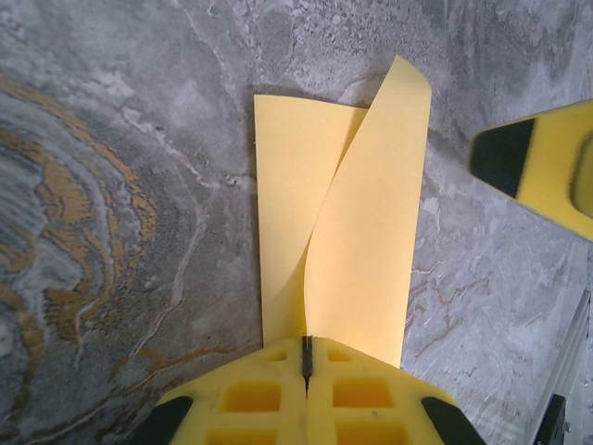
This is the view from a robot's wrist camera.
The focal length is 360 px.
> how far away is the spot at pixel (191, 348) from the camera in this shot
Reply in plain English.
Measured from the camera, the spot at pixel (191, 348) is 3.0in away.
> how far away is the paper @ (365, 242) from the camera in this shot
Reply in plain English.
Measured from the camera, the paper @ (365, 242) is 4.4in away.
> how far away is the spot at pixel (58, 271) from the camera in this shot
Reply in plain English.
Measured from the camera, the spot at pixel (58, 271) is 2.3in away.
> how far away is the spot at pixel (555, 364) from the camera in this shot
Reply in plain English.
Measured from the camera, the spot at pixel (555, 364) is 14.9in away.
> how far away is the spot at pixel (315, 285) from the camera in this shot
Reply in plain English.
Measured from the camera, the spot at pixel (315, 285) is 3.8in away.
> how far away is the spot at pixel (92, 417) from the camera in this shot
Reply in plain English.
Measured from the camera, the spot at pixel (92, 417) is 2.5in away.
